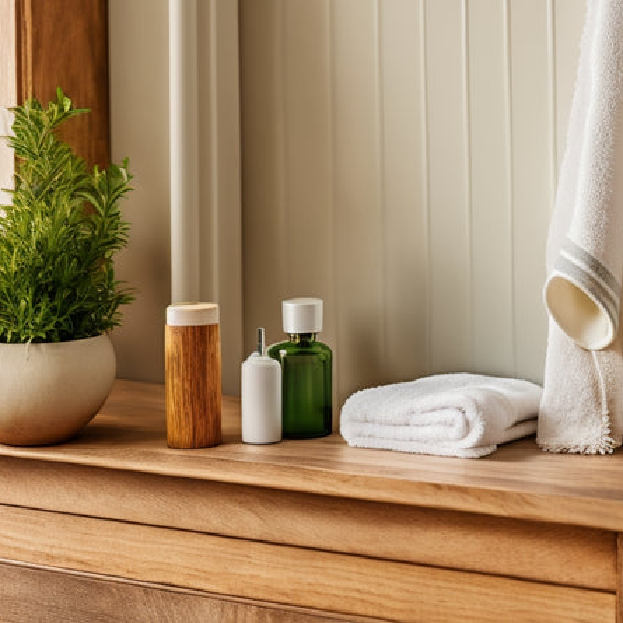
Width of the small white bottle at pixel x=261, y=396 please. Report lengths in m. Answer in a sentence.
To grasp the small white bottle at pixel x=261, y=396, the gripper must open about 0.038m.
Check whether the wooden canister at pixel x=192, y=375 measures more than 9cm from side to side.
no
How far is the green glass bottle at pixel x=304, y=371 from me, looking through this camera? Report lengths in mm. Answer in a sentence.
The depth of the green glass bottle at pixel x=304, y=371 is 1699mm.
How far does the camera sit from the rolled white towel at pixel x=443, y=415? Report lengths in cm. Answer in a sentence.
The depth of the rolled white towel at pixel x=443, y=415 is 158.6cm.
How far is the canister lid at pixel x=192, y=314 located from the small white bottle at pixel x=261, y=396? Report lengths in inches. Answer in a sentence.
A string stretched from the canister lid at pixel x=192, y=314 to the small white bottle at pixel x=261, y=396 would measure 4.3in.
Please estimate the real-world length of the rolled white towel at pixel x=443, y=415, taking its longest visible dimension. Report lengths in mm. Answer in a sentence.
Taking its longest dimension, the rolled white towel at pixel x=443, y=415 measures about 195mm.
